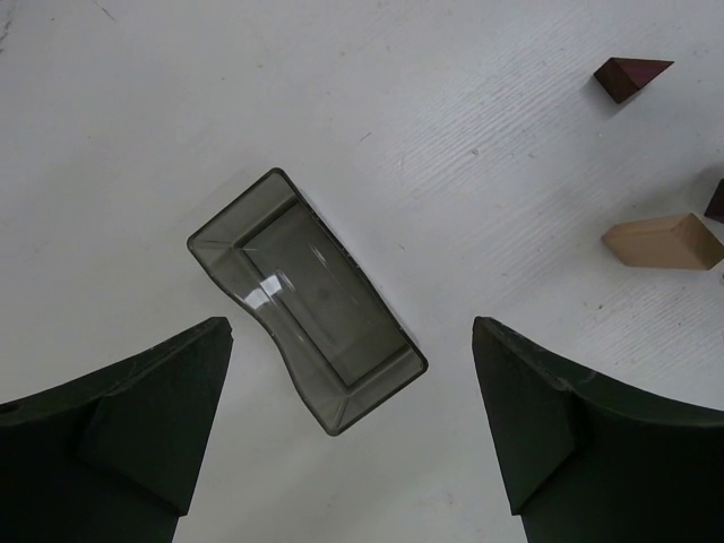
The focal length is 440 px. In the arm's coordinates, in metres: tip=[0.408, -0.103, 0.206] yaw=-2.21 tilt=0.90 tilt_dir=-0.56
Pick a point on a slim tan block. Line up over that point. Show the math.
Slim tan block: at (668, 242)
Going straight down, the gripper lands at: (383, 300)
Gap right in the image ~ 0.166 m
Gap up in the image ~ 0.035 m
Image right, in the arm's axes = (cos(yaw), sin(yaw)) = (cos(-2.21), sin(-2.21)) = (-0.597, -0.803)
Image up, in the arm's axes = (-sin(yaw), cos(yaw)) = (0.803, -0.597)
Move = gap right * image right + gap up * image up = 0.166 * (-0.597, -0.803) + 0.035 * (0.803, -0.597) = (-0.071, -0.154) m
New position = tip + move = (0.408, -0.103) + (-0.071, -0.154) = (0.337, -0.257) m
Distance to move = sqrt((-0.071)**2 + (-0.154)**2) = 0.170 m
Lined up before the move (within 0.02 m)? 0.170 >= 0.02, so no
